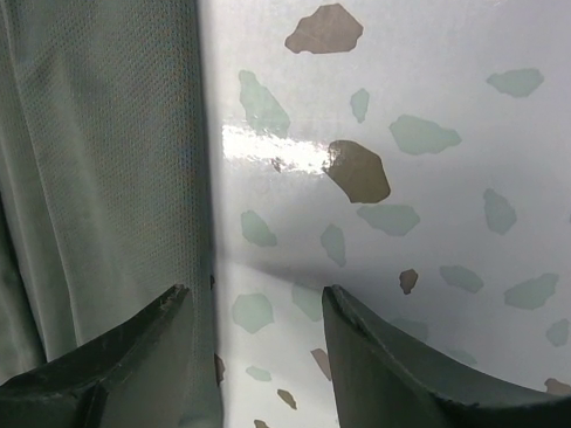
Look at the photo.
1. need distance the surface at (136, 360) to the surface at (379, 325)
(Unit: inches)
2.2 in
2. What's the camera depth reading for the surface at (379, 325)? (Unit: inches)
4.2 in
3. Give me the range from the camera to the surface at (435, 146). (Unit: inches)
4.7 in
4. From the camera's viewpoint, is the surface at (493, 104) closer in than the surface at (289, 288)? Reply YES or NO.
YES
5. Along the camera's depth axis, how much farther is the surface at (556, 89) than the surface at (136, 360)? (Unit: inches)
0.9 in
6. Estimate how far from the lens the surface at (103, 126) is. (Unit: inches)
6.1 in
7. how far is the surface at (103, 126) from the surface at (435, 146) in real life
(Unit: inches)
4.2 in
